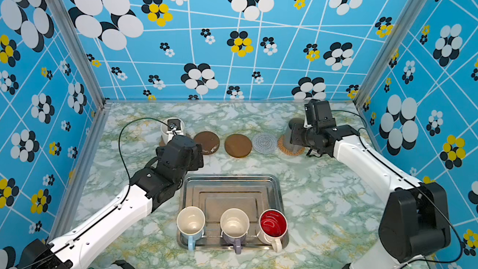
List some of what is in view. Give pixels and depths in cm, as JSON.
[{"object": "grey silicone round coaster", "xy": [264, 143], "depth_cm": 107.5}, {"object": "red interior white mug", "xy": [273, 223], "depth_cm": 85.9}, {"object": "white mug blue handle", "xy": [191, 221], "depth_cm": 86.9}, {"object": "white speckled mug", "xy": [169, 127], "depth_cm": 67.3}, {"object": "white mug purple handle", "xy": [234, 223], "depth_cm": 87.0}]
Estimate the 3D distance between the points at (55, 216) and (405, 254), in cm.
100.9
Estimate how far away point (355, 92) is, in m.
1.232
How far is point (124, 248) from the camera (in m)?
0.836
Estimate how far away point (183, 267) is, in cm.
80.2
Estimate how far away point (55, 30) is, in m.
0.934
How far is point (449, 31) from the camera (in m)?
0.790
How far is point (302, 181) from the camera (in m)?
0.976
